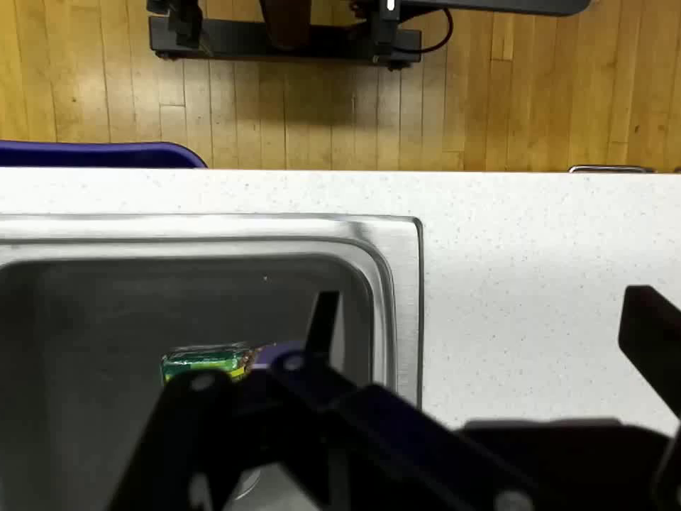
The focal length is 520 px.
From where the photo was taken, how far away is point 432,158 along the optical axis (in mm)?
1414

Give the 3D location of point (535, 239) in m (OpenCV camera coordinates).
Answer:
(0.195, -0.016, 0.501)

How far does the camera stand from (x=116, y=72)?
4.315ft

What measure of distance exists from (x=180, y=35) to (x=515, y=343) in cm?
95.4

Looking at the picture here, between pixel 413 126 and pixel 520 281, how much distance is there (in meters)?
0.96

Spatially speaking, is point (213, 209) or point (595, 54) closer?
point (213, 209)

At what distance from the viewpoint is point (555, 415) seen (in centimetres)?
54.1

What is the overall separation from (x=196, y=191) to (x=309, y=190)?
10.0 centimetres

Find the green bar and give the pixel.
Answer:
(204, 361)

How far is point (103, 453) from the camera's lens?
65.4 cm

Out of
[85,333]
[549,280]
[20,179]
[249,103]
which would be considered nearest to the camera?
[20,179]

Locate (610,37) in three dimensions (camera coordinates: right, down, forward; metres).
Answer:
(0.753, -0.609, 1.380)

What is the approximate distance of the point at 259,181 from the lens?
478mm

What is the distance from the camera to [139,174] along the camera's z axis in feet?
1.55

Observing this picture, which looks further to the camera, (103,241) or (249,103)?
(249,103)

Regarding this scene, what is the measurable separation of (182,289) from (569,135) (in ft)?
4.03

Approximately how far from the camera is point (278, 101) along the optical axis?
53.42 inches

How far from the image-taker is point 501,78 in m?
1.38
